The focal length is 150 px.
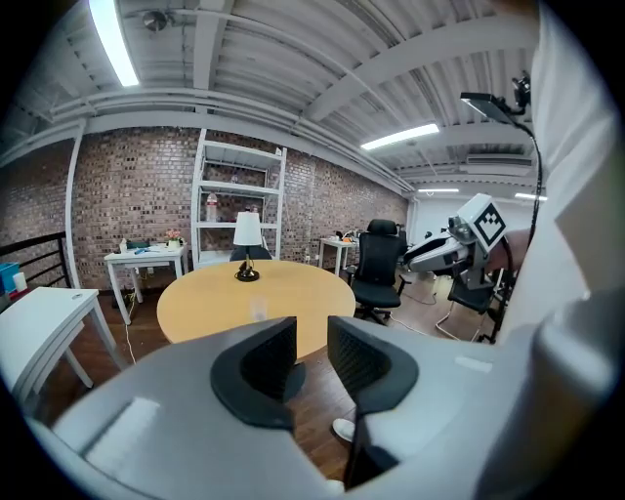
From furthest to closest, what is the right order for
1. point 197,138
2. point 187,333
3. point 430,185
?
point 430,185
point 197,138
point 187,333

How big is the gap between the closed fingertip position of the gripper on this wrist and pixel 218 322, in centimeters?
50.6

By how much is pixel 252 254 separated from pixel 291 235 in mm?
1207

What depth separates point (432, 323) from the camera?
147.1 cm

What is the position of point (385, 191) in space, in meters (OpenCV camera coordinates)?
(2.329, -1.781, 4.288)

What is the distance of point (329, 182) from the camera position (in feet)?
9.589

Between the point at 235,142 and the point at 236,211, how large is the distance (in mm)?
1053

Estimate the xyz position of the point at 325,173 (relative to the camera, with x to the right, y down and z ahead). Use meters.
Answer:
(0.270, -1.520, 2.831)

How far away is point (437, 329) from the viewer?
1349 mm

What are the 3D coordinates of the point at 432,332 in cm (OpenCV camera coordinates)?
(140.6, 100.4, 130.9)

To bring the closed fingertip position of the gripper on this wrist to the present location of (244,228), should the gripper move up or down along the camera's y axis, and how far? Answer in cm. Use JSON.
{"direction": "up", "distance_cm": 15.5}

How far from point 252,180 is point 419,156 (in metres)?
4.070

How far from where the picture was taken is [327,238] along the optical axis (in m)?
3.008

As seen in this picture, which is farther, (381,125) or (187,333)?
(381,125)

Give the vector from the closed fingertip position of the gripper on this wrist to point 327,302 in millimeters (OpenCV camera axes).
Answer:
(60, 195, 531)

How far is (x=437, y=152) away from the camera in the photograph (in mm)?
2517

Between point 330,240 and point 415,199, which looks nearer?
point 330,240

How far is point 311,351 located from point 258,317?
222 millimetres

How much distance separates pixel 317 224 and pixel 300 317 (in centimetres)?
250.7

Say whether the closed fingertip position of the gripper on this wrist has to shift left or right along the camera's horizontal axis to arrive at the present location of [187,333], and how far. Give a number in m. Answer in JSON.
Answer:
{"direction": "left", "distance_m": 0.400}

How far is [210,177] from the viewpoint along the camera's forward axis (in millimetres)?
1689

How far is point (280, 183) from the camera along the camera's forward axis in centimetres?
168.2

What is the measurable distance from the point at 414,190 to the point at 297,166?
4.732 meters

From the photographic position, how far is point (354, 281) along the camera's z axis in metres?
1.641

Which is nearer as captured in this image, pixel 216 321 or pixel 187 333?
pixel 187 333

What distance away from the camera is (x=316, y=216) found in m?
2.873

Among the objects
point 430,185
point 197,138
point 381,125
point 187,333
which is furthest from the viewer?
point 430,185
